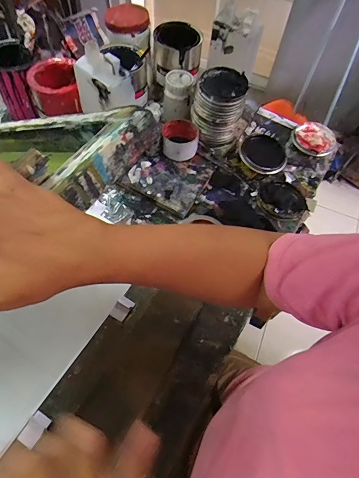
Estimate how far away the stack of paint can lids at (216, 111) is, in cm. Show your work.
Edge pixels: (228, 67), (207, 145)
Physical size ~ 17.3 cm
Size in pixels = sqrt((228 - 207)**2 + (145 - 67)**2) = 81 px
Focal length ~ 330 px
Depth = focal length * physical size / size in pixels = 330 * 17.3 / 81 = 70.5 cm
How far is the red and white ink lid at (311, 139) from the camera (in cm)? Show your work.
Edge pixels: (291, 139), (336, 139)
Physical size ~ 10.7 cm
Size in pixels = 336 - 291 = 45 px
Depth = focal length * physical size / size in pixels = 330 * 10.7 / 45 = 78.5 cm
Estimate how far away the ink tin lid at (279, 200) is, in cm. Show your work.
Edge pixels: (257, 200), (306, 200)
Physical size ~ 10.4 cm
Size in pixels = 306 - 257 = 49 px
Depth = focal length * physical size / size in pixels = 330 * 10.4 / 49 = 70.0 cm
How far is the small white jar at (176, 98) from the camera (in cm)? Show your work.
Edge pixels: (180, 69), (175, 120)
Physical size ~ 11.6 cm
Size in pixels = sqrt((180 - 175)**2 + (120 - 69)**2) = 51 px
Depth = focal length * physical size / size in pixels = 330 * 11.6 / 51 = 75.1 cm
